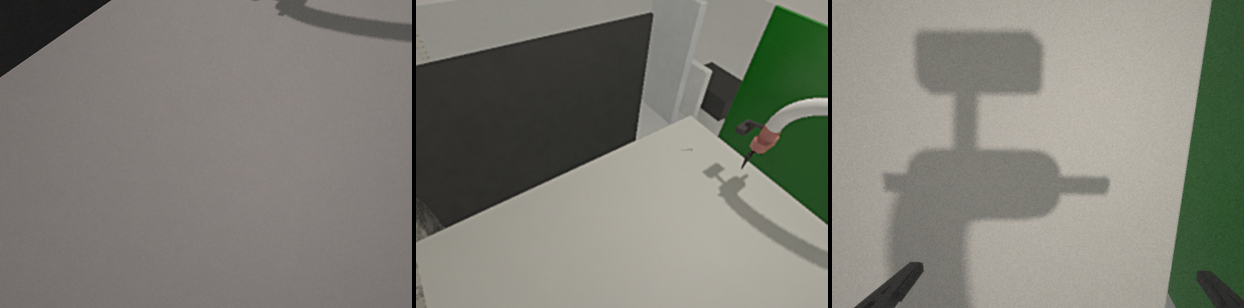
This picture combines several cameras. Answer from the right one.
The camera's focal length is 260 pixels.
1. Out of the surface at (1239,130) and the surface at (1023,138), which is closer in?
The surface at (1023,138) is nearer.
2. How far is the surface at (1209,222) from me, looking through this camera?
71.4 centimeters.
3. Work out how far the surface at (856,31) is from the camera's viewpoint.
It's roughly 18.4 centimeters from the lens.
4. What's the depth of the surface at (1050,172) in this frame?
The camera is 20.0 centimeters from the surface at (1050,172).
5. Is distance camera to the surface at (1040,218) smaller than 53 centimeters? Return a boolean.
True
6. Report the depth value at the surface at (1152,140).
18.8 centimeters, roughly.
